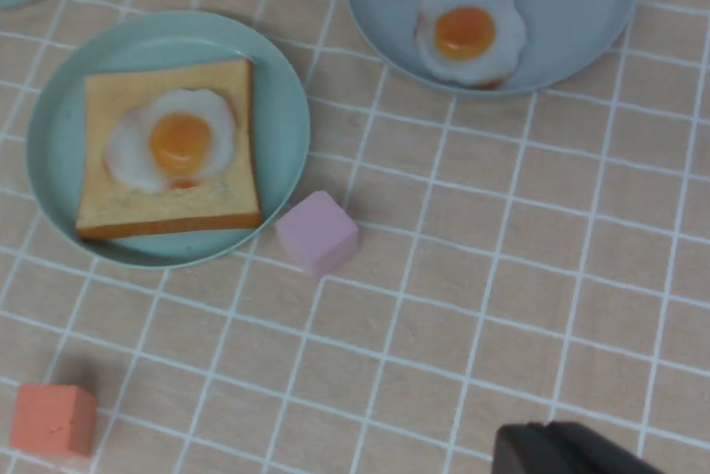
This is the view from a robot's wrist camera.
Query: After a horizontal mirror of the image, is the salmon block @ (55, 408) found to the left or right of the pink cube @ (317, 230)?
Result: Right
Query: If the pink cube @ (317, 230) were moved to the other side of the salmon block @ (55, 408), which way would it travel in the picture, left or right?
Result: Left
